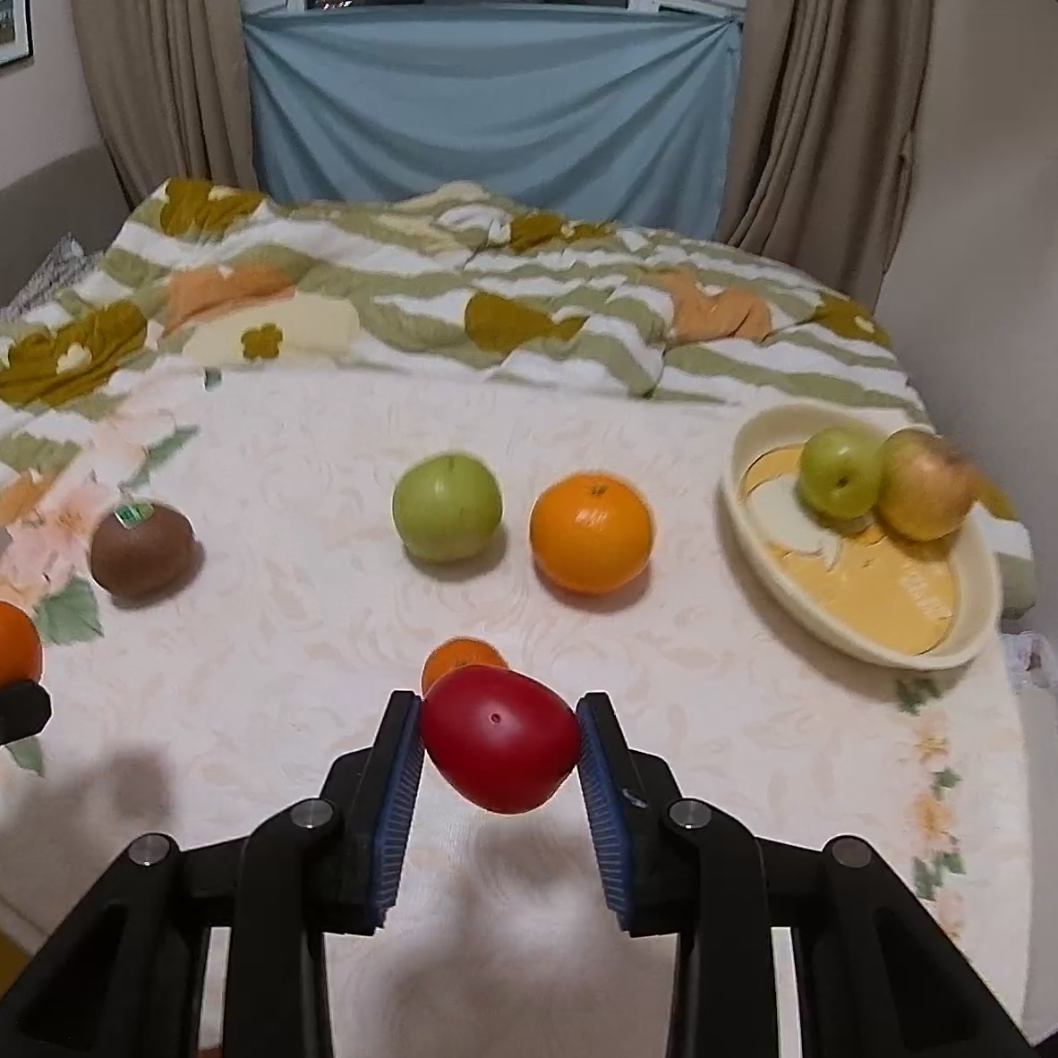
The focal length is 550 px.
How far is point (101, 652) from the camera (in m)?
0.237
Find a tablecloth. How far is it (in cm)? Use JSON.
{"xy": [315, 678], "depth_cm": 23.5}
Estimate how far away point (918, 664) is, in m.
0.198
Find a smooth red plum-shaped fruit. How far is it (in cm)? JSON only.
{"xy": [500, 738], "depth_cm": 10.4}
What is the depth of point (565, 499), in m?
0.241
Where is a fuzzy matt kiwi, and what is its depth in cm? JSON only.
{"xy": [142, 552], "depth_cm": 23.8}
